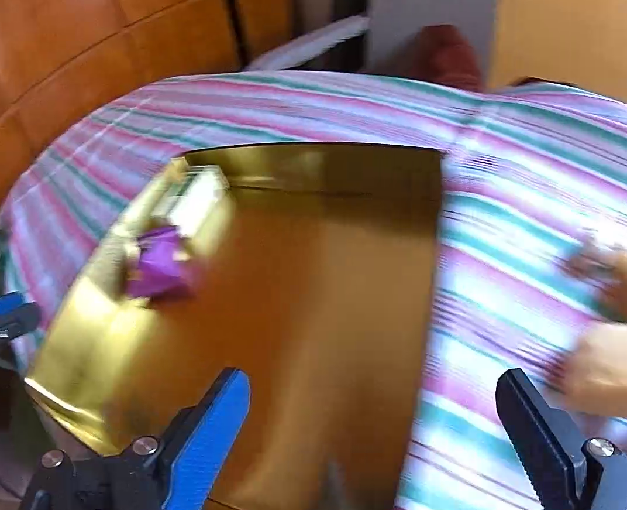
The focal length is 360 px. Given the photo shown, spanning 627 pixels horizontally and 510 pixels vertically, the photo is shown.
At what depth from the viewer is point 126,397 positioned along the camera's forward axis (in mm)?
239

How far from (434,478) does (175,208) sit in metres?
0.297

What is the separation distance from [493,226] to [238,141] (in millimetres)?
325

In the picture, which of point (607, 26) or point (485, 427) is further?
point (607, 26)

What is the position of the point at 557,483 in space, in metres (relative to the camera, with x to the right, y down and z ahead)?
(0.054, 0.053, 0.057)

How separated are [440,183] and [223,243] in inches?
7.73

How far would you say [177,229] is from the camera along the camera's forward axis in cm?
30.4

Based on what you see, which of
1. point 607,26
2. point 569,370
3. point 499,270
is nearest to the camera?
point 569,370

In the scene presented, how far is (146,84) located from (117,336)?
0.951 metres

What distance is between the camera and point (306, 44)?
30.07 inches

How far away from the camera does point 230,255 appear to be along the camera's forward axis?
31.0cm

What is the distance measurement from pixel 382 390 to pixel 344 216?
0.514ft

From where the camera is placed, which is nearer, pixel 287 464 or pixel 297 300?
pixel 287 464

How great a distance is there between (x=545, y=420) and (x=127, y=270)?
0.335 meters

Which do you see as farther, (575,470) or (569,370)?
(569,370)

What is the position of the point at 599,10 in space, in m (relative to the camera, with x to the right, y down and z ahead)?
(0.598, -0.572, 0.467)

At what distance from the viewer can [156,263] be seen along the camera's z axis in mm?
280

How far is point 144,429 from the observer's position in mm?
219

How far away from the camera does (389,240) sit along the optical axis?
0.285m

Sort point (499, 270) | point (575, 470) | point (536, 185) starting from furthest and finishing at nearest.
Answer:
point (536, 185), point (499, 270), point (575, 470)

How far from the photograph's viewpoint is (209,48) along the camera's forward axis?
1055 millimetres

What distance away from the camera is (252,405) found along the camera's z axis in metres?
0.219

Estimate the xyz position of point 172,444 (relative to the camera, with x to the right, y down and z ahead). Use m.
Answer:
(-0.038, 0.046, 0.077)
